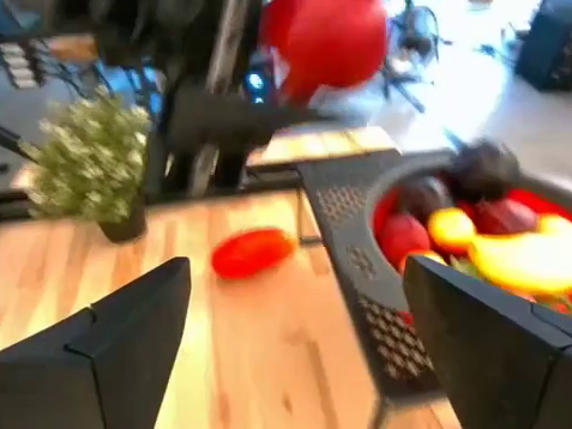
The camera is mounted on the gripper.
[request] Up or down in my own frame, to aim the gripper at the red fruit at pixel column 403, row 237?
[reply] down
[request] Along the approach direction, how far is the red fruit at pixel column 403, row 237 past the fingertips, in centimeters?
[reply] 16.5
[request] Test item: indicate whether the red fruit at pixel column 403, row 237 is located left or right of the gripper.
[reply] right
